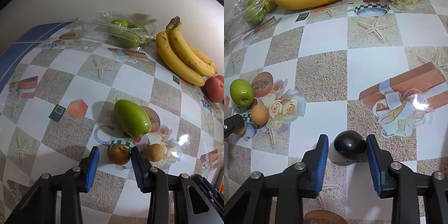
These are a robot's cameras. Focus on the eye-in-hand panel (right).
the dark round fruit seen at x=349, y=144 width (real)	1.1 inches.
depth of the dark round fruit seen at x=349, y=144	4.5 inches.
